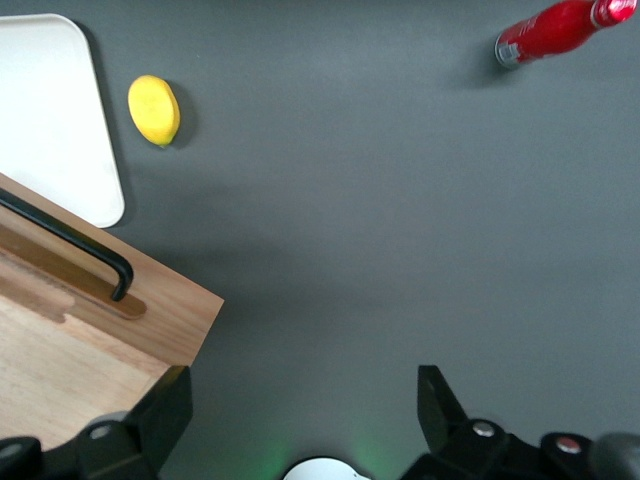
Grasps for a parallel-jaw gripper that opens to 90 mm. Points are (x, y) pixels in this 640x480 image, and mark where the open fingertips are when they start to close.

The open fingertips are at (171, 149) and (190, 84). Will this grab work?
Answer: No

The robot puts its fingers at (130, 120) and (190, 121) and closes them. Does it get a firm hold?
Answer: Yes

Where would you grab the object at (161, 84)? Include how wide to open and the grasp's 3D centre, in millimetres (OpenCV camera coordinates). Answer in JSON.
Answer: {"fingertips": [[126, 111], [192, 106]], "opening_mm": 87, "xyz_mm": [-217, -172, 502]}

